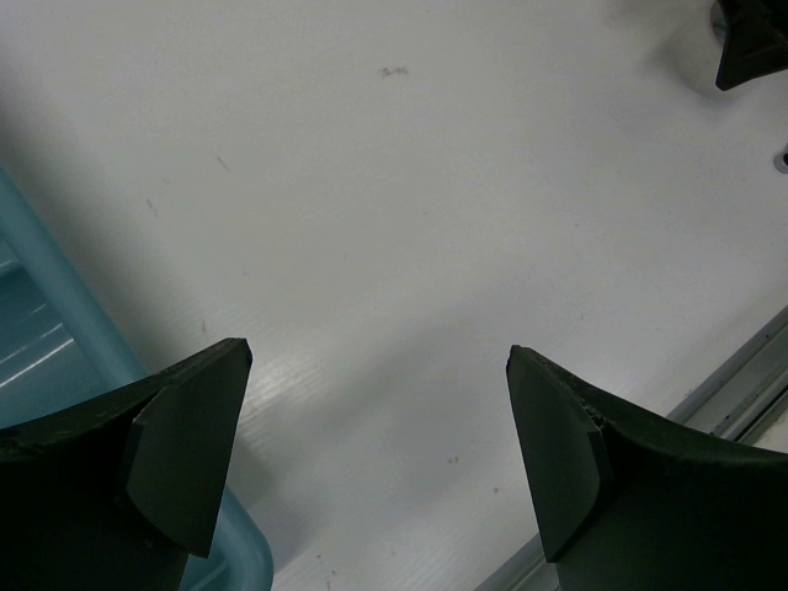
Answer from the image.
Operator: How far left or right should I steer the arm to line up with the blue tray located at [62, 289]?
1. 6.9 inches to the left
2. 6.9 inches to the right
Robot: 1. 6.9 inches to the left
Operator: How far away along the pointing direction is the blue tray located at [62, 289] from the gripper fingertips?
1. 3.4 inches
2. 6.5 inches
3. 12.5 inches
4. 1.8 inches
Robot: 1. 3.4 inches
